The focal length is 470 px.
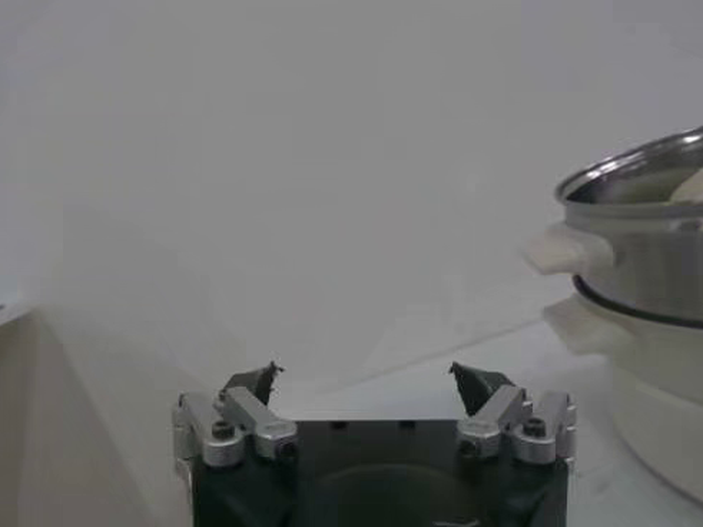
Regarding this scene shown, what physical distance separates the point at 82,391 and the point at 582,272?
0.64 metres

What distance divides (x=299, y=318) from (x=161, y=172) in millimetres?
260

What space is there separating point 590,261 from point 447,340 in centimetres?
38.3

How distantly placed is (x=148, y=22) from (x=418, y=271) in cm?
45.4

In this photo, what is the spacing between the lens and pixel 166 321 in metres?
0.63

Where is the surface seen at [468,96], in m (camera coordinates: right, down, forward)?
(0.148, -0.211, 0.604)

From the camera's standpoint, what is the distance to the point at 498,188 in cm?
63.3

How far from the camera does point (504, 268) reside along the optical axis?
65.7 cm

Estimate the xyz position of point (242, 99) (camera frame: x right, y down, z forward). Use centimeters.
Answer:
(-13.4, -20.1, 57.9)

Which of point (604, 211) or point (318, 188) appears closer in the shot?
point (604, 211)

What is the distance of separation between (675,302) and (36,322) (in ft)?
2.28

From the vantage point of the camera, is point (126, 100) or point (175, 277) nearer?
point (126, 100)

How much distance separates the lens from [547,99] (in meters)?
0.61

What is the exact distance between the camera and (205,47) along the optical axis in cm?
56.3

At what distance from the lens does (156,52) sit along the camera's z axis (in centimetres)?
55.8

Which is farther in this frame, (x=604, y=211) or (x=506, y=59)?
(x=506, y=59)

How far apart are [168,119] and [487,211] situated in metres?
0.42

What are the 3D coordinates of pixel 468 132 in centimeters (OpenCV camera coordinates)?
(15.1, -16.8, 61.4)

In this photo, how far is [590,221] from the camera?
0.31 m

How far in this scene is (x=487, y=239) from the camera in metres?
0.65

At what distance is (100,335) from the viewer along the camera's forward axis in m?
0.62
